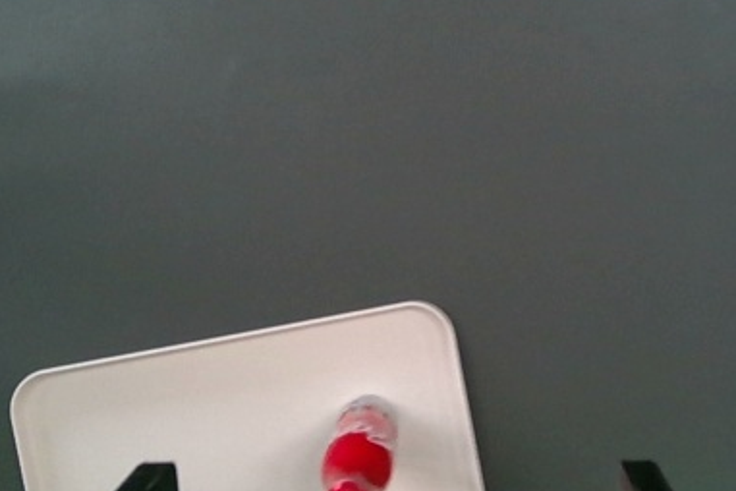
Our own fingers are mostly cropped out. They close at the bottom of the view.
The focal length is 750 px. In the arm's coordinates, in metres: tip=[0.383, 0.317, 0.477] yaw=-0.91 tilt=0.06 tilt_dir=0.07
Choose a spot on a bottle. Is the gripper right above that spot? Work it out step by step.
Bottle: pixel (358, 464)
Where the gripper would land: (409, 240)
Offset right in the image ≈ -0.036 m
Offset up in the image ≈ -0.136 m
Image right, in the arm's axes = (cos(yaw), sin(yaw)) = (cos(-0.91), sin(-0.91)) = (0.614, -0.790)
Image up, in the arm's axes = (-sin(yaw), cos(yaw)) = (0.790, 0.614)
Move = offset right × image right + offset up × image up = -0.036 × (0.614, -0.790) + (-0.136) × (0.790, 0.614) = (-0.130, -0.055) m
Goal = tip + move = (0.383, 0.317) + (-0.130, -0.055) = (0.253, 0.262) m
Distance to move = √((-0.130)² + (-0.055)²) = 0.141 m
Lined up (within 0.02 m)? 0.141 ≥ 0.02, so no
